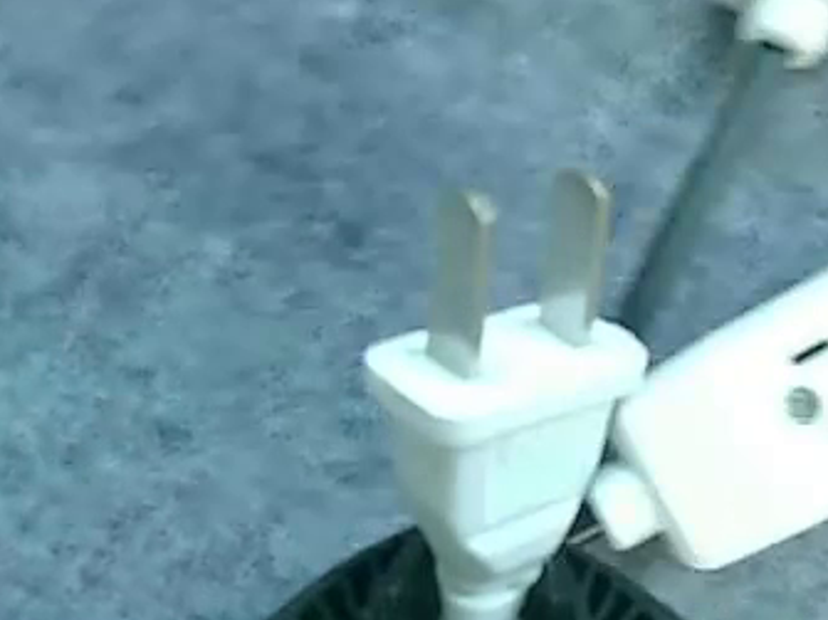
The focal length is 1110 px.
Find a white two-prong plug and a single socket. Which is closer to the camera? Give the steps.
White two-prong plug: at (500, 416), depth ≈ 9.9 cm
Single socket: at (799, 403), depth ≈ 15.0 cm
Comparison: 9.9 < 15.0
Closer to the camera: white two-prong plug
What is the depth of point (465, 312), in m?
0.099
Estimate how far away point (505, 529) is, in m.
0.111
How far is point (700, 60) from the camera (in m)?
0.173
